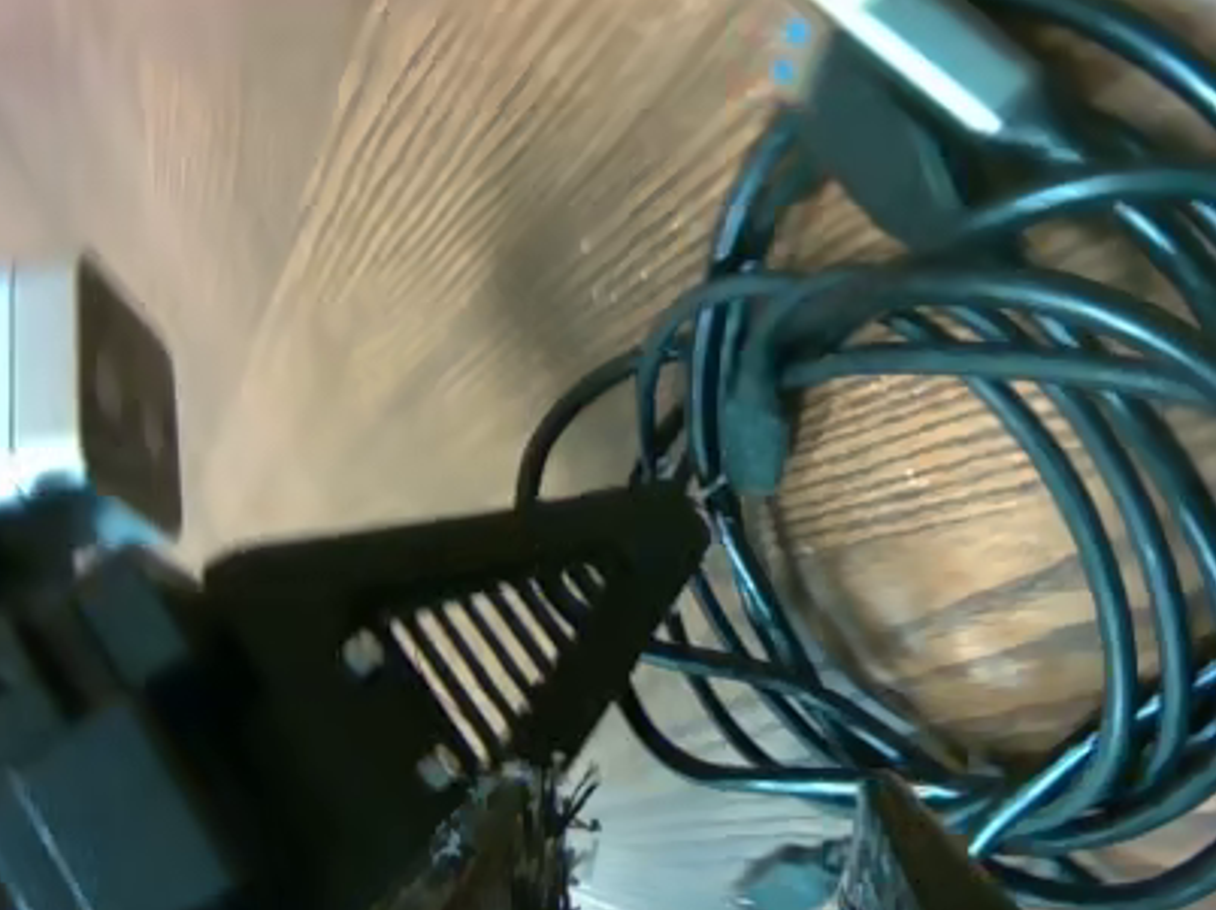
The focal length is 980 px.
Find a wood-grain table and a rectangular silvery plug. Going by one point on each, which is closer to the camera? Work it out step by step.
Wood-grain table: at (518, 158), depth ≈ 21.9 cm
Rectangular silvery plug: at (905, 52), depth ≈ 11.2 cm
Compare the depths: 11.2 < 21.9
Closer: rectangular silvery plug
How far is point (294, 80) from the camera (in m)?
0.300
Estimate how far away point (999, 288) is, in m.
0.116
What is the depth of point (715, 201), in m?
0.175
